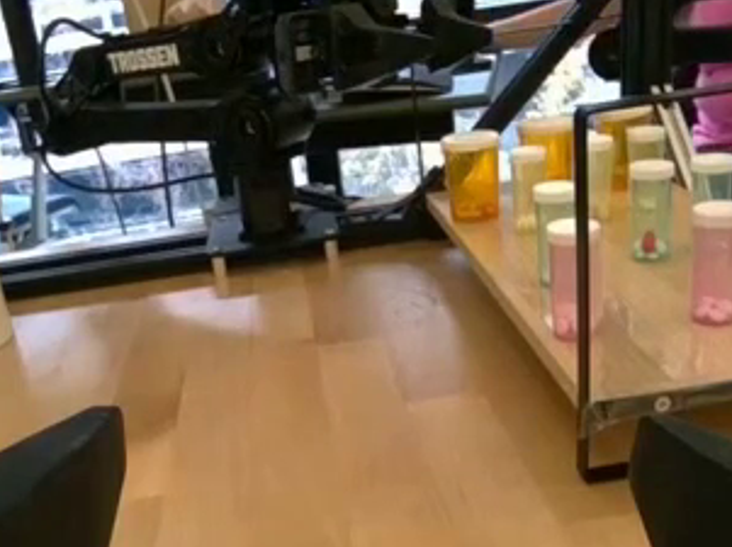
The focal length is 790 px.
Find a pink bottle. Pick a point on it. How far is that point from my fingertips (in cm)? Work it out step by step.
Where the fingertips would meet: at (383, 452), depth ≈ 11.0 cm
Pink bottle: at (723, 217), depth ≈ 40.1 cm
Forward = object depth - fingertip depth = 40.1 - 11.0 = 29.1 cm
Right of the fingertips ≈ 20.1 cm
Down from the fingertips ≈ -6.9 cm
Distance = √(forward² + right² + down²) = √(29.1² + 20.1² + (-6.9)²) = 36.0 cm
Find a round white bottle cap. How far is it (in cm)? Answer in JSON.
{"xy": [648, 171], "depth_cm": 49.6}
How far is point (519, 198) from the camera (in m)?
0.599
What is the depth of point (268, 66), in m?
0.689
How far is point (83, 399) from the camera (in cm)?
53.9
